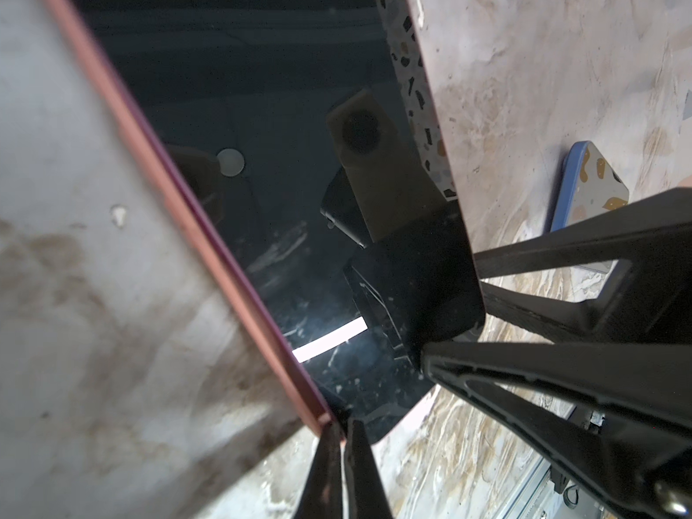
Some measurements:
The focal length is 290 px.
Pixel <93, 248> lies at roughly 6.2cm from the camera.
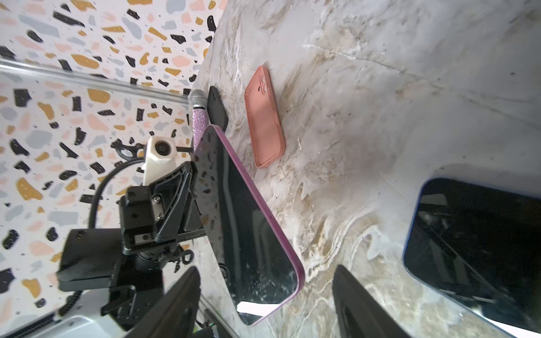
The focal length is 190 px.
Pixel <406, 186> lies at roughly 14.8cm from the camera.
